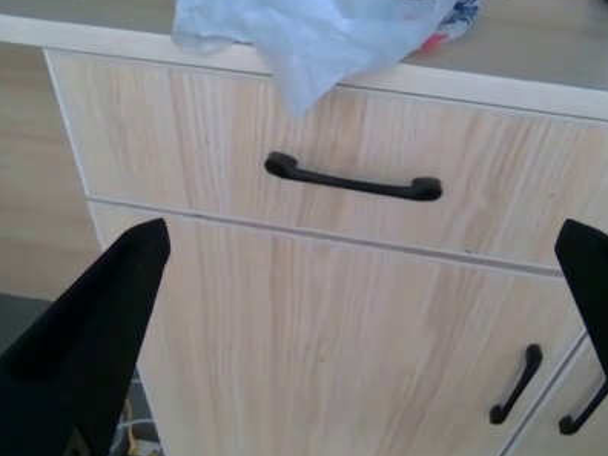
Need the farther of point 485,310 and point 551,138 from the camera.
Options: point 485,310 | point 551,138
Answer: point 485,310
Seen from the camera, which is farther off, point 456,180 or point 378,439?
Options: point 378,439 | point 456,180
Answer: point 378,439
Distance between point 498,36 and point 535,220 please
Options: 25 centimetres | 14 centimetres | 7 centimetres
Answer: 14 centimetres
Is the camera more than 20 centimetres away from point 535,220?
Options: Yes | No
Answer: Yes
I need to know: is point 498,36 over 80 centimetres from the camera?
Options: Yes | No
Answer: No
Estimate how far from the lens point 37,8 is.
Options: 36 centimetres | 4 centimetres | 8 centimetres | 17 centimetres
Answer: 36 centimetres
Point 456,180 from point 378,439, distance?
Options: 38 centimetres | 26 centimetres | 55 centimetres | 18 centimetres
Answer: 38 centimetres
